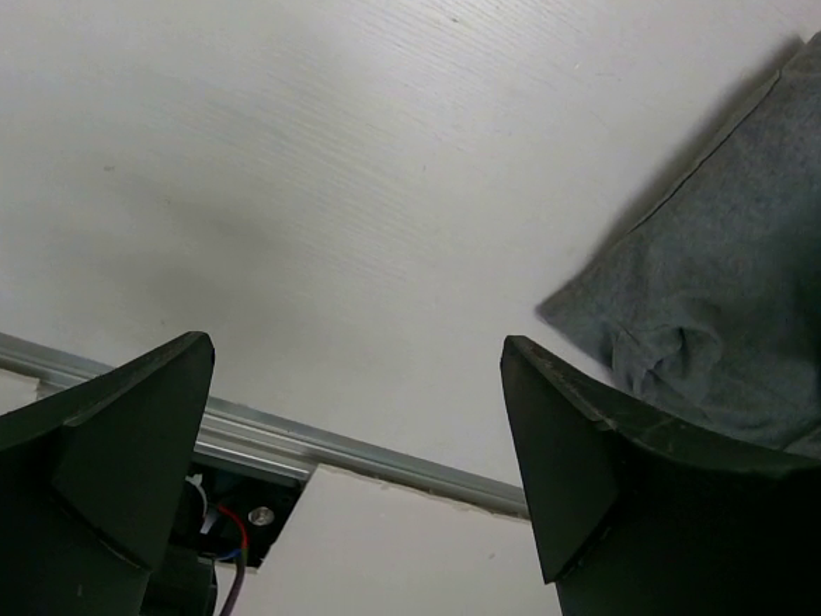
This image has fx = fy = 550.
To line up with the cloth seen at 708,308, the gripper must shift right.
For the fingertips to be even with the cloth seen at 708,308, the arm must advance 0.14 m.
